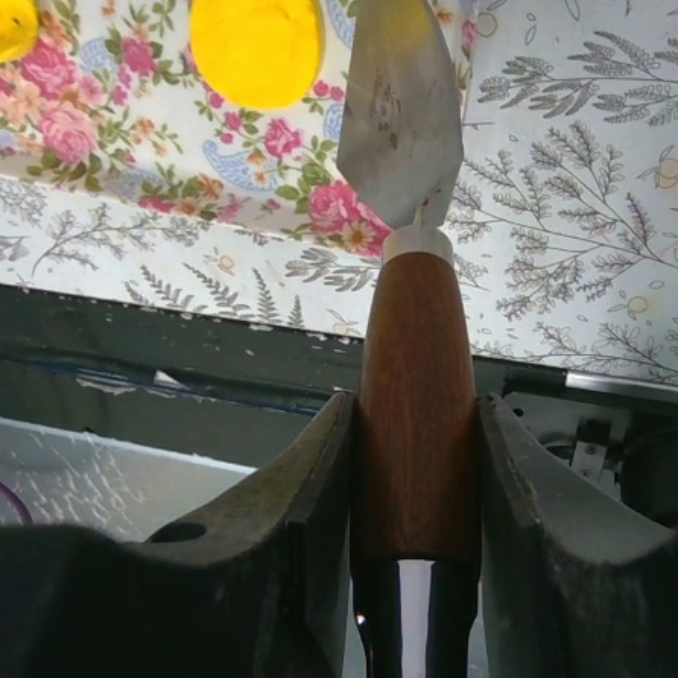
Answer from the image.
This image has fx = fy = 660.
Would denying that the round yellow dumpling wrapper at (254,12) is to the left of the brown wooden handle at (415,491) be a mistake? yes
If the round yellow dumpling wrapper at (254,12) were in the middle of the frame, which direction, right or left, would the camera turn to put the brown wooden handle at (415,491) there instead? right
